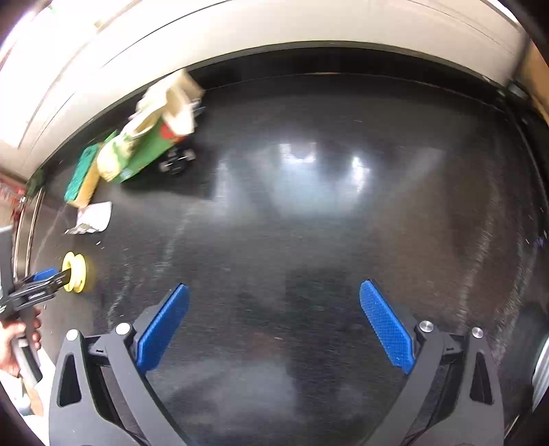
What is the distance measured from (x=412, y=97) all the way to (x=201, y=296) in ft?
0.940

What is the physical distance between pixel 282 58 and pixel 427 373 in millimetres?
265

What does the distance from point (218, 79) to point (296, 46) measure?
3.95 inches

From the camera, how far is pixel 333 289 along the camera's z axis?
0.135 m

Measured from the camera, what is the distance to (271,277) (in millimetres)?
145

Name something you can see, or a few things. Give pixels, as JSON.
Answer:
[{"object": "white wall", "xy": [275, 28]}]

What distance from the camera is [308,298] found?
0.447ft

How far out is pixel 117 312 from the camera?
0.531ft

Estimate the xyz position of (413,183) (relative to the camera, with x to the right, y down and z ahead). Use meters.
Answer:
(0.112, -0.034, 0.142)

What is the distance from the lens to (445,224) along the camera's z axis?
0.128 m

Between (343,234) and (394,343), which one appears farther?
(343,234)

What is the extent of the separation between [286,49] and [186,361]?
0.310 meters

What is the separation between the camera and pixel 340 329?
0.126 m

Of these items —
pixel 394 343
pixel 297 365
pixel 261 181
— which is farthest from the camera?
pixel 261 181

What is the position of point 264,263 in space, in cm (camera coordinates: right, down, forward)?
(-0.8, 2.8, 14.9)

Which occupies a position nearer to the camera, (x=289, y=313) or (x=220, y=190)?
(x=289, y=313)

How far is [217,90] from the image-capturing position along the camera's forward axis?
0.215m

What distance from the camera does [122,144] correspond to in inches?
5.92
